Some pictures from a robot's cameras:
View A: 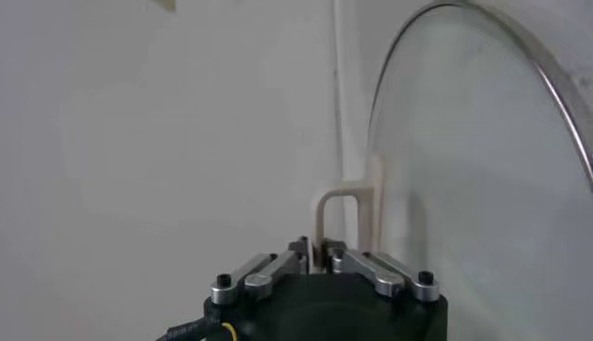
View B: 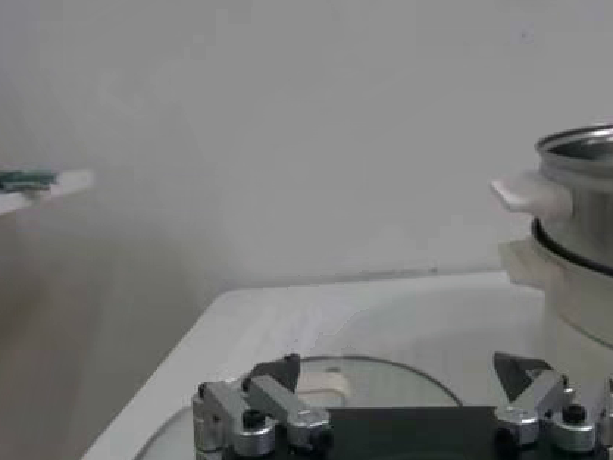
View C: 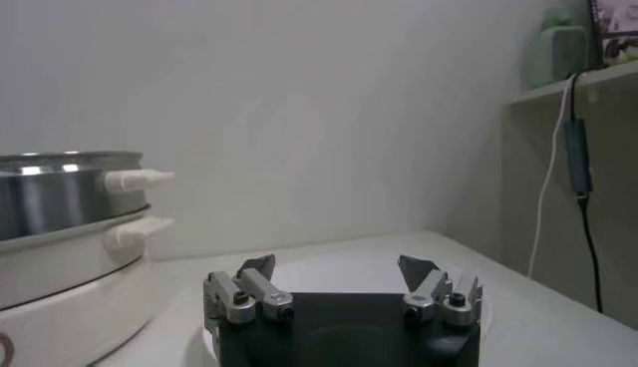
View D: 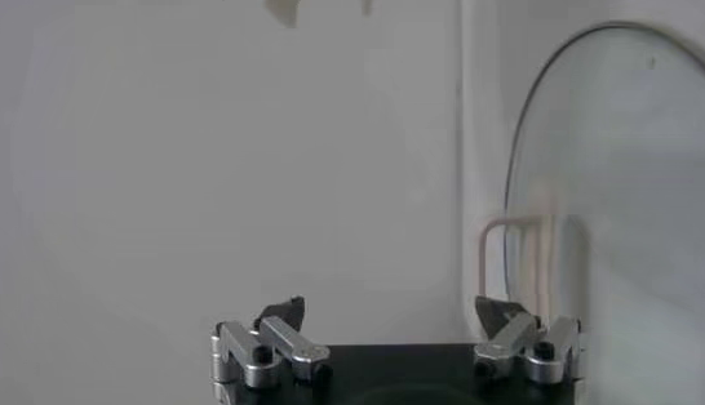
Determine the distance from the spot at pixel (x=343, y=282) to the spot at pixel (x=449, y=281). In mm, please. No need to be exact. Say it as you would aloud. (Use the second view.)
one hundred fifty-nine millimetres
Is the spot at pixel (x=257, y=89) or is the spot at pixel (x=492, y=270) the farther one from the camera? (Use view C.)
the spot at pixel (x=257, y=89)
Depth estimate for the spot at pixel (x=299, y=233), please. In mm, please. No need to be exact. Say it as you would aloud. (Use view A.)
six hundred nine millimetres
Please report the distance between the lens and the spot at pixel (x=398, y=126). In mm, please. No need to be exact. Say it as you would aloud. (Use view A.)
two hundred eighty-five millimetres
